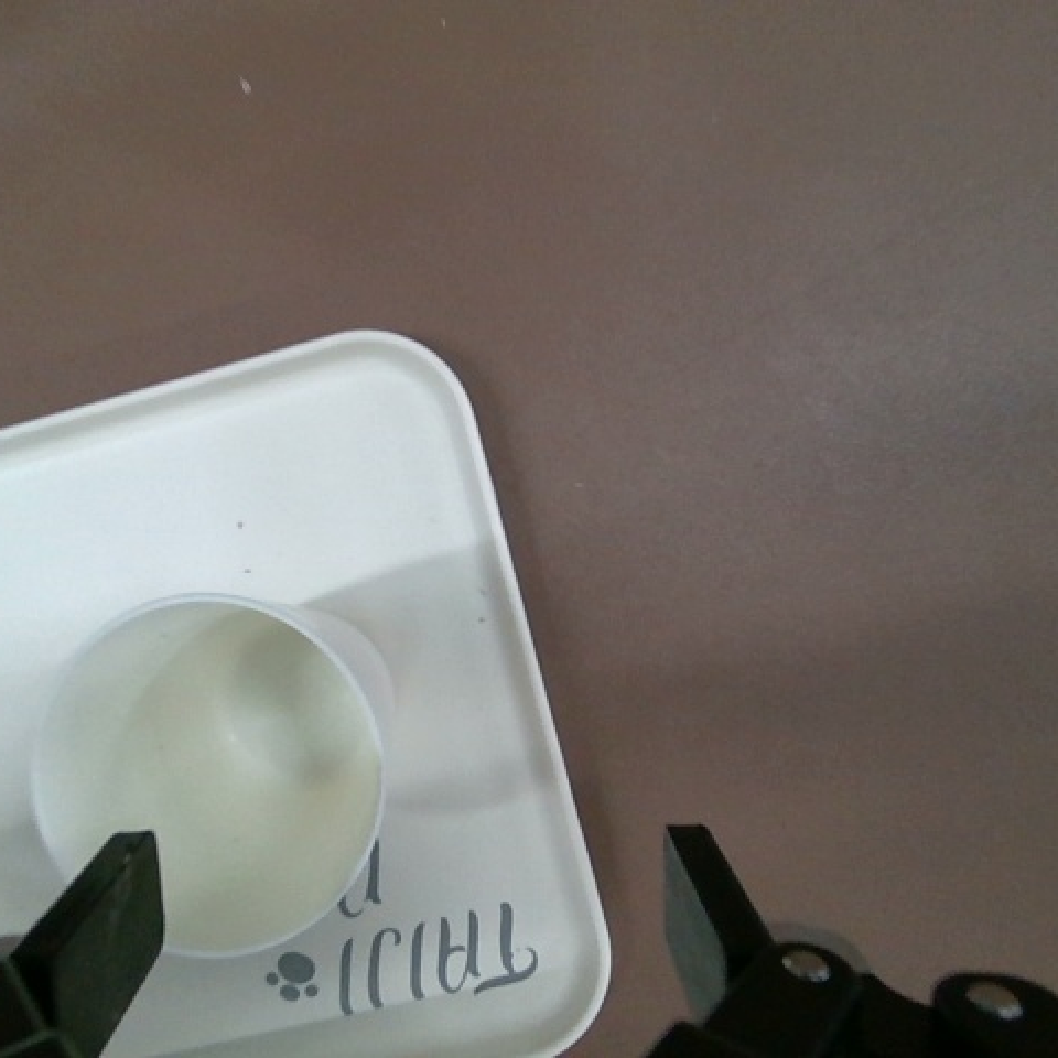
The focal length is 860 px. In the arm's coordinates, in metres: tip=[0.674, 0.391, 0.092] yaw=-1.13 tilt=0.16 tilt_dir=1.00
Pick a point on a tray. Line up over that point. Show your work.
Tray: pixel (201, 486)
Spot straight below the gripper: (457, 736)
Error right in the image ≈ -0.078 m
Error up in the image ≈ 0.078 m
Image right, in the arm's axes = (cos(yaw), sin(yaw)) = (cos(-1.13), sin(-1.13)) = (0.427, -0.904)
Image up, in the arm's axes = (-sin(yaw), cos(yaw)) = (0.904, 0.427)
Move = error right * image right + error up * image up = -0.078 * (0.427, -0.904) + 0.078 * (0.904, 0.427) = (0.037, 0.104) m
Goal = tip + move = (0.674, 0.391) + (0.037, 0.104) = (0.711, 0.495) m
Distance to move = sqrt(0.037^2 + 0.104^2) = 0.110 m
Lined up to begin with (within 0.02 m)? 0.110 >= 0.02, so no
